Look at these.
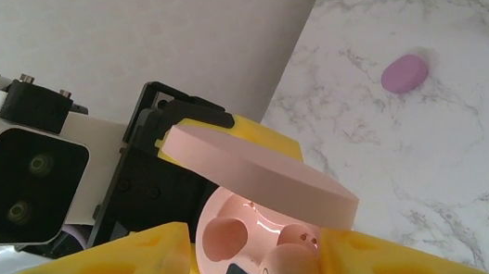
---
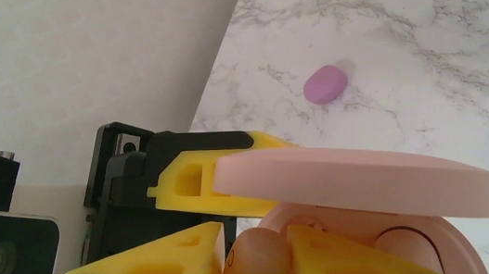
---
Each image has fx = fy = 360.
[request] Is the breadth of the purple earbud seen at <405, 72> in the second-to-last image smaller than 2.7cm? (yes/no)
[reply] no
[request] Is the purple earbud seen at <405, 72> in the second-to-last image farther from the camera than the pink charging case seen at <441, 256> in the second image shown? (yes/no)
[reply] yes
